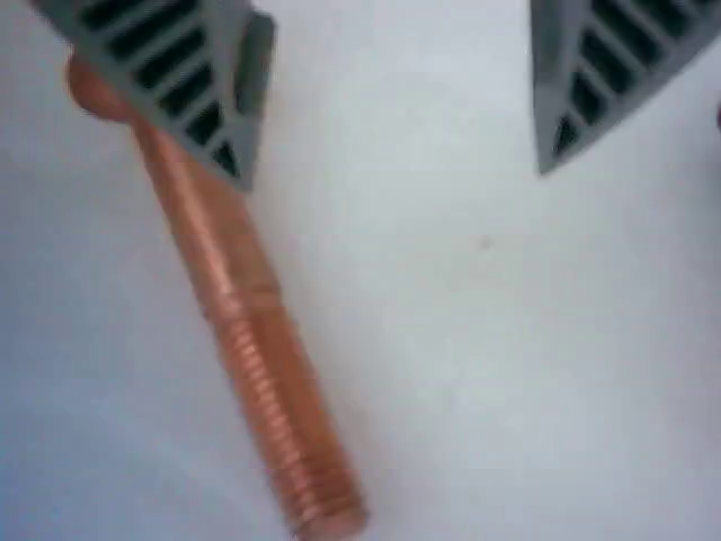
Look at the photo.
In this photo, does the surface at (290, 193) lie less than 10 inches from the point the shot was taken from? Yes.
In this photo, does the surface at (317, 161) lie less than 8 inches from the point the shot was taken from? Yes.
In this photo, does the surface at (415, 428) lie less than 20 inches from the point the shot was taken from? Yes.
In this photo, does the surface at (638, 209) lie less than 10 inches from the point the shot was taken from? Yes.
In this photo, does the surface at (368, 188) lie less than 10 inches from the point the shot was taken from? Yes.
In this photo, does the surface at (138, 469) lie less than 3.2 inches from the point the shot was taken from? No.
Looking at this photo, what's the depth of the surface at (514, 423)? (Unit: inches) Digits only. 7.1
